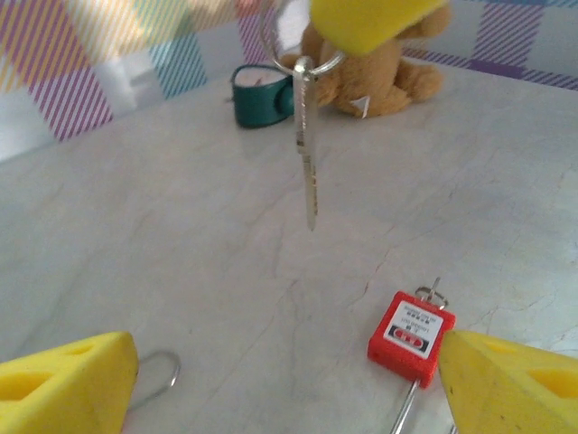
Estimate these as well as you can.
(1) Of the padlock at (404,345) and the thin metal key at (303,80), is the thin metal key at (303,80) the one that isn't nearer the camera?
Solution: no
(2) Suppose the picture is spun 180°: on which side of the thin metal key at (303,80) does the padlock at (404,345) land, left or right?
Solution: left
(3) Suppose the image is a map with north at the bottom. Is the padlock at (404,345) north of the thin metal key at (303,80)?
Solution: yes
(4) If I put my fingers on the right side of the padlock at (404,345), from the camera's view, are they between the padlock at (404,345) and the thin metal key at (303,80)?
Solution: no
